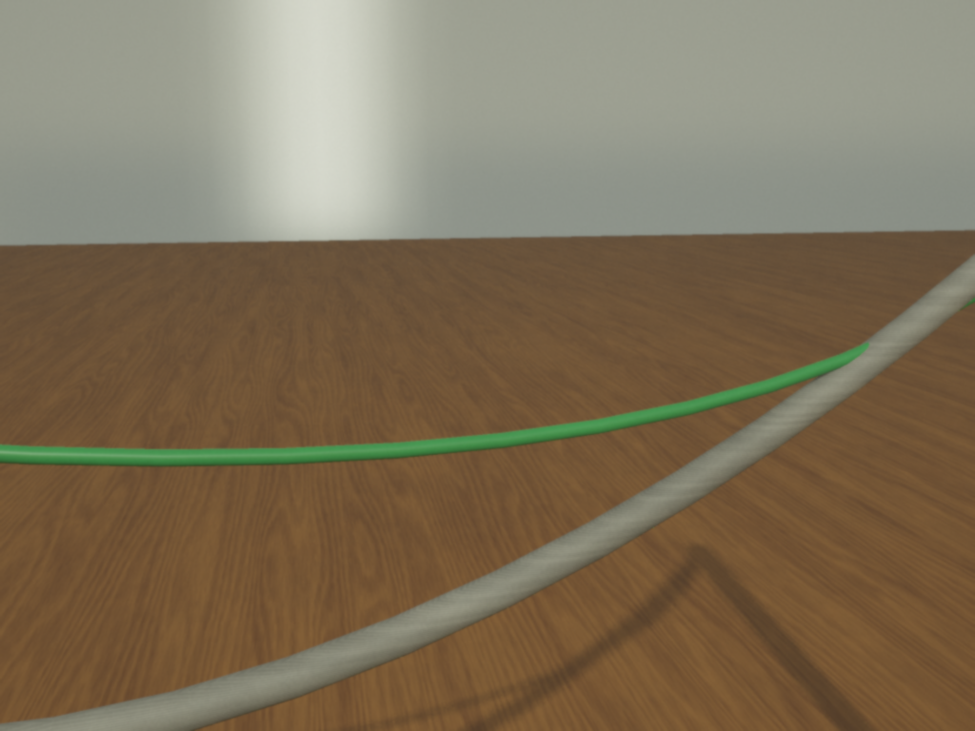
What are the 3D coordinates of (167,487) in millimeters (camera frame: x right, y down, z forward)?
(-296, 113, 978)

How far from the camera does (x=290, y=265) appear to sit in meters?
3.140

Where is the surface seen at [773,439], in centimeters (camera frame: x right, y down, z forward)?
(7.2, 1.9, 26.8)

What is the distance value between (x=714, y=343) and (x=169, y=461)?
5.258ft

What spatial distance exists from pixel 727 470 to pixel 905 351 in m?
0.061

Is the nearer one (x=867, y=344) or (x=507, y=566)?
(x=507, y=566)

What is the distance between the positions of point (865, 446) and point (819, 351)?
1.917ft

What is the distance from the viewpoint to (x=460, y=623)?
24.2cm

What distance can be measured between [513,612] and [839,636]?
207 millimetres

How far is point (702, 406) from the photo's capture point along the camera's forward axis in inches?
10.27

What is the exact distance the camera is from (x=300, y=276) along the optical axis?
2.819 metres

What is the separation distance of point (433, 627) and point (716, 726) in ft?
1.218

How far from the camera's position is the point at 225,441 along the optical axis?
1.142 m

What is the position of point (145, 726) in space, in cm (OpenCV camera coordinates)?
(-7.0, 7.4, 21.8)

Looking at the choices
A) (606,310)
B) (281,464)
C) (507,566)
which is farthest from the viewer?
(606,310)

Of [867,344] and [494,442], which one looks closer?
[494,442]

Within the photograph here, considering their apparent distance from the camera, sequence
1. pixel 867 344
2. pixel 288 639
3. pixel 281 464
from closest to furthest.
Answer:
pixel 281 464 → pixel 867 344 → pixel 288 639

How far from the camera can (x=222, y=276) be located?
2.826 meters

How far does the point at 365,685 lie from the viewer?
0.605m

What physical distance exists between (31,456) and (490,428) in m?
0.995

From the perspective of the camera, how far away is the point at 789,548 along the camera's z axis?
2.684 ft

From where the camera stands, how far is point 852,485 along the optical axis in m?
0.977

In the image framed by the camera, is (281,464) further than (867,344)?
No
